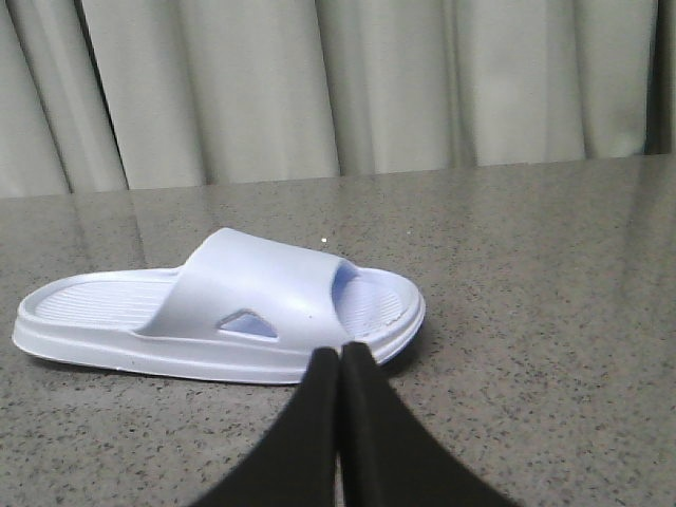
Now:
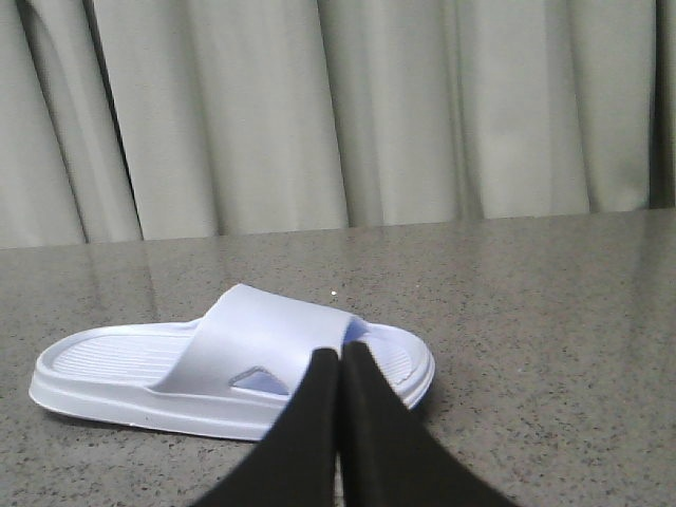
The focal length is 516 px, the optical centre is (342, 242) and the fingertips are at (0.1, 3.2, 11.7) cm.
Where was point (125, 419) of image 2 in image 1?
[111, 364]
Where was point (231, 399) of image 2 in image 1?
[219, 342]
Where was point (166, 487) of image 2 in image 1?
[154, 428]
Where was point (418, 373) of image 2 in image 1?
[409, 314]
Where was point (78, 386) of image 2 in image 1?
[62, 331]
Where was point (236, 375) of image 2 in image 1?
[223, 318]
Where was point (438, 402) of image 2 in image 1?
[429, 344]
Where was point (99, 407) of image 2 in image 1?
[84, 351]
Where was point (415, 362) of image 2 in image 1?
[405, 303]
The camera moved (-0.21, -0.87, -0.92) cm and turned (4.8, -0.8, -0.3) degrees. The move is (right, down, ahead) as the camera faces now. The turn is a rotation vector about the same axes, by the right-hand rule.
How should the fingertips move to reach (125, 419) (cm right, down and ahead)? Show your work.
In image 1: (111, 364)
Lens distortion: small, but the parallax is too slight for a reliable depth
Depth by eye ≈ 28.4 cm
Right of the camera ≈ -11.8 cm
Down from the camera ≈ 9.6 cm
From the fingertips = (right, down, depth) - fingertips = (-11.8, 9.6, 28.4) - (0.1, 3.2, 11.7) = (-11.9, 6.4, 16.7) cm
Between the fingers? no
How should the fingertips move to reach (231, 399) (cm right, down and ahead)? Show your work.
In image 1: (219, 342)
Lens distortion: small
Without the rotation = (219, 342) rotated by (-4.8, 0.8, 0.3) degrees = (224, 387)
Disparity in y = 387 - 399 = -12 px
Pixels from centre = 387 - 242 = 145 px
Depth = (focal length × move down - pixels from centre × move ahead) / disparity = (516 × (-0.87) - 145 × (-0.92)) / (-12) = (-448.92 - (-133.4)) / (-12) = -315.52 / (-12) = 26.3 cm
Right of the camera = (x - centre x) × depth / focal length = (231 - 342) × 26.3 / 516 = -5.7 cm
Down from the camera = (y - centre y) × depth / focal length = (399 - 242) × 26.3 / 516 = 8.0 cm
From the fingertips = (right, down, depth) - fingertips = (-5.7, 8.0, 26.3) - (0.1, 3.2, 11.7) = (-5.8, 4.8, 14.6) cm
Between the fingers? no
